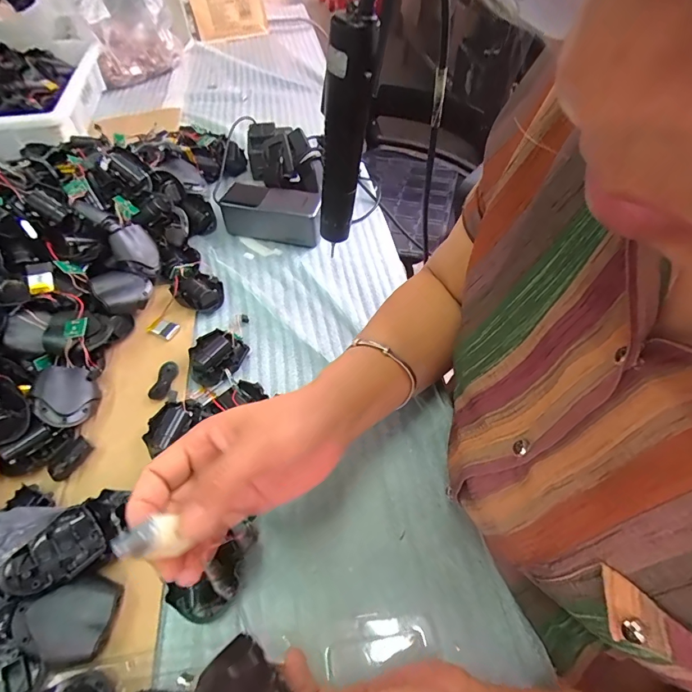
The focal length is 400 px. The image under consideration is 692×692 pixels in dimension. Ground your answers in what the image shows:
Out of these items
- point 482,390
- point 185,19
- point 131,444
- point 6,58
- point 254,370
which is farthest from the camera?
point 185,19

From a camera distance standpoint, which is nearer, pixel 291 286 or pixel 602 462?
pixel 602 462

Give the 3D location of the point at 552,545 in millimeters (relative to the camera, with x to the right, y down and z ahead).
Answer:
(112, 108, 214)

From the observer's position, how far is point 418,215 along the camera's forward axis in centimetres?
107.9

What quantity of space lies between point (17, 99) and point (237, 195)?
491 millimetres

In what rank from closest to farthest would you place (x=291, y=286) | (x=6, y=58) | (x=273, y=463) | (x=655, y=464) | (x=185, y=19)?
(x=655, y=464), (x=273, y=463), (x=291, y=286), (x=6, y=58), (x=185, y=19)

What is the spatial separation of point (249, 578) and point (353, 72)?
39.6cm

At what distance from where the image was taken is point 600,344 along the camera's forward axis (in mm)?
195

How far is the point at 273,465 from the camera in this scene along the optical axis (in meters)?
0.235

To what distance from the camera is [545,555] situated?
0.718ft

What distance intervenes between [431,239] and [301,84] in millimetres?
452

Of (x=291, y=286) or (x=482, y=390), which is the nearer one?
(x=482, y=390)

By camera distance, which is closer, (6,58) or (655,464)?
(655,464)

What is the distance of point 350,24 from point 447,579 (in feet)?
1.374

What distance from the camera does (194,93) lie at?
81.6cm

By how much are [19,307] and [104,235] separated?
0.115m

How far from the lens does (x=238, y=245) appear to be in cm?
54.1

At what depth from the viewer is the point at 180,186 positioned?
0.521m

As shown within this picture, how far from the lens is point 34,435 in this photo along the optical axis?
14.28 inches

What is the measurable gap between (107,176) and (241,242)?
0.169 m

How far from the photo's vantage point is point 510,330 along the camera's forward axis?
24.7 cm

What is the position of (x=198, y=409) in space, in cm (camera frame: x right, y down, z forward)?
(-13.6, 5.9, 37.3)

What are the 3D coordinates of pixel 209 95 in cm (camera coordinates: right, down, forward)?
(-27.2, -49.9, 81.6)
